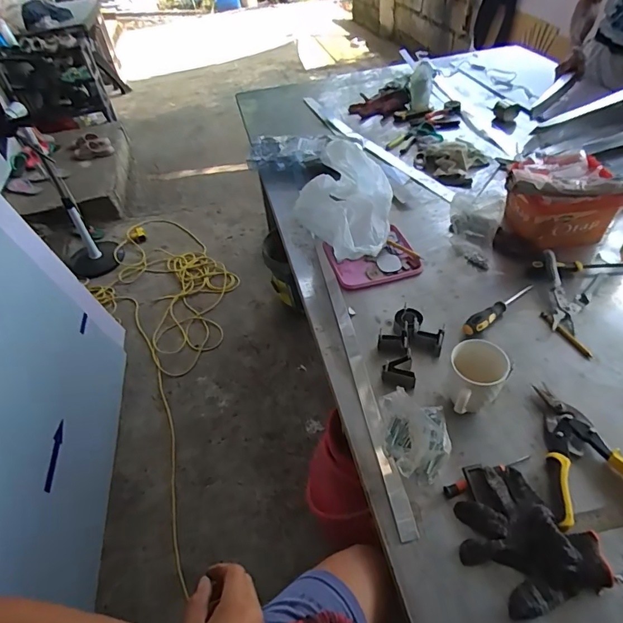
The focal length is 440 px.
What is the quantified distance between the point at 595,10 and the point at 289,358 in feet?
5.352

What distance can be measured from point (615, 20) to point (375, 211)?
1266 millimetres

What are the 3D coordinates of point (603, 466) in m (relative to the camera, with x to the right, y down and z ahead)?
(0.426, 0.226, 0.638)

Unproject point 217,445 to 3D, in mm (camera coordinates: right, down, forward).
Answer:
(-327, 465, 1521)

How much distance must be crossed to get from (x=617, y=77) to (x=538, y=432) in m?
1.418

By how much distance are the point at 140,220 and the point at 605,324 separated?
7.575 feet

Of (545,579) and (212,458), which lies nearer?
(545,579)

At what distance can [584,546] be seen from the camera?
0.541 m

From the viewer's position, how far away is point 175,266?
2234 mm

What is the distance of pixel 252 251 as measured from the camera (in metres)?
2.275

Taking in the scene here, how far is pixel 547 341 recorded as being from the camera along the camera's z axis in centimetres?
79.7

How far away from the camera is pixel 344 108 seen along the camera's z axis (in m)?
1.677

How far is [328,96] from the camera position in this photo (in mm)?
1691

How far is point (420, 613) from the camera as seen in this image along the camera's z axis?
1.764 ft

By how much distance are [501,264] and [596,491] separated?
0.484 m

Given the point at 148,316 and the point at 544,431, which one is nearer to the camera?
the point at 544,431

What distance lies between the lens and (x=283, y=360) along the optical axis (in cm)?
175.3

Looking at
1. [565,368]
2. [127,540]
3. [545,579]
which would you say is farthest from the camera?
[127,540]

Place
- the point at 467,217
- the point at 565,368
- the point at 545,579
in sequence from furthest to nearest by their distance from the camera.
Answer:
the point at 467,217
the point at 565,368
the point at 545,579

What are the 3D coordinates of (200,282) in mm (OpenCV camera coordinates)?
(-538, -139, 2113)

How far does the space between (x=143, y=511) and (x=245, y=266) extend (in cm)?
123.4

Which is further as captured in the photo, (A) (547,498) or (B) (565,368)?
(B) (565,368)

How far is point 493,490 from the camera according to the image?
0.602 metres
